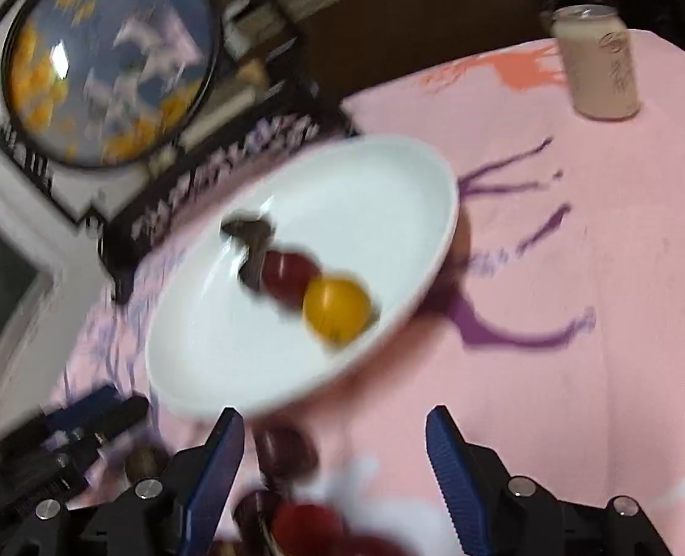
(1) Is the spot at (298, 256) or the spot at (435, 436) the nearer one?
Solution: The spot at (435, 436).
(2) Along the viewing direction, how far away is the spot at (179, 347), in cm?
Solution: 27.5 cm.
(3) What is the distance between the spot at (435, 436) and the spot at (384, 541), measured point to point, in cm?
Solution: 4.8 cm.
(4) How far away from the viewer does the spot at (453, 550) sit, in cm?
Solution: 11.3 cm.
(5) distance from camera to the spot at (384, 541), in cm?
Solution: 11.0 cm.
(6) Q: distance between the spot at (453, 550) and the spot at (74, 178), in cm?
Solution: 155.4 cm.
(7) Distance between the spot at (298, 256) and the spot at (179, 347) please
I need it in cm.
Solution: 13.1 cm.
